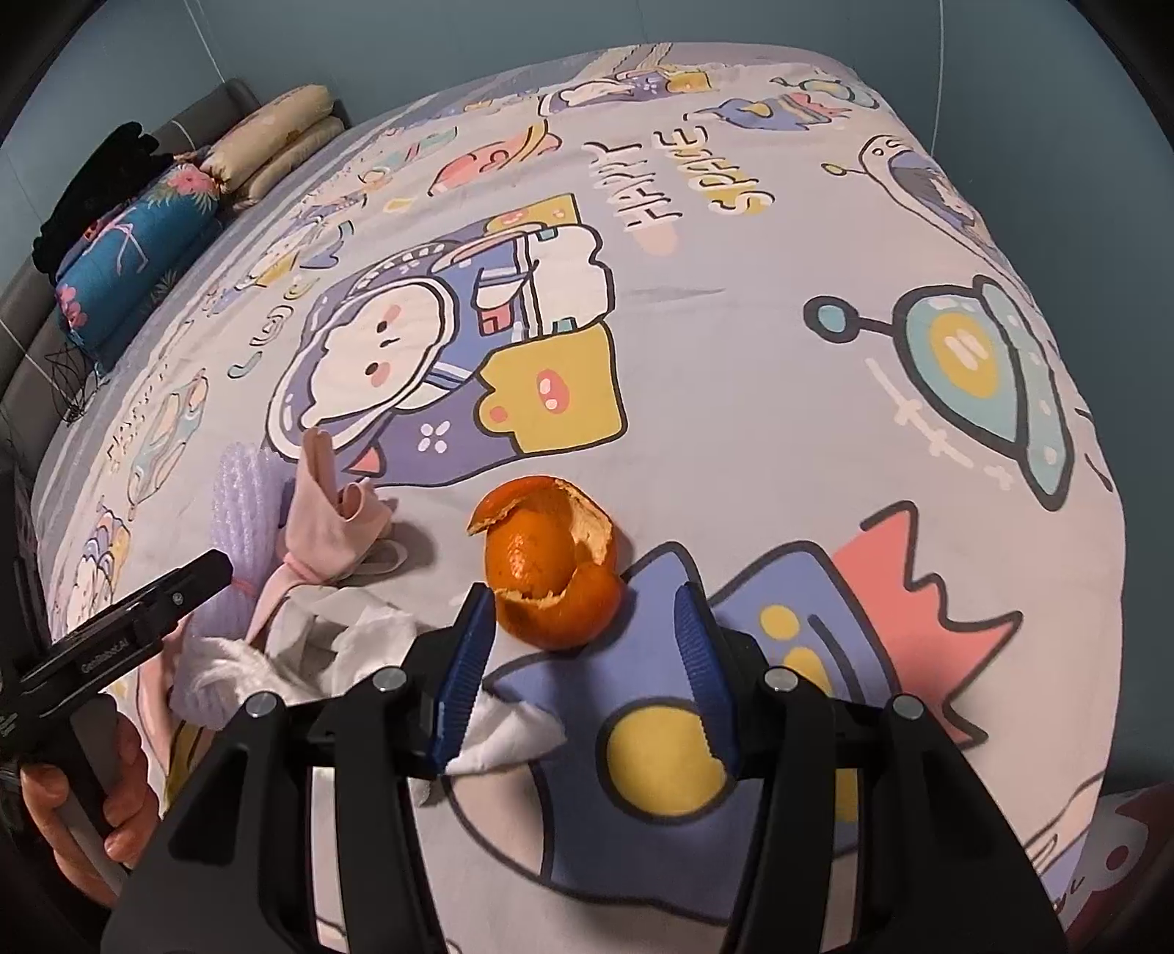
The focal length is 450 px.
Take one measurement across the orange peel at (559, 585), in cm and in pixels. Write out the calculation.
True size ≈ 6.0 cm
Endpoints: (523, 478), (580, 645)
Apparent size = √((580 − 523)² + (645 − 478)²) = 176 px
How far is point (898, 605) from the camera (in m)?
0.12
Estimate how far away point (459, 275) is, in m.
0.28
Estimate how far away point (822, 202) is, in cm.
23.9
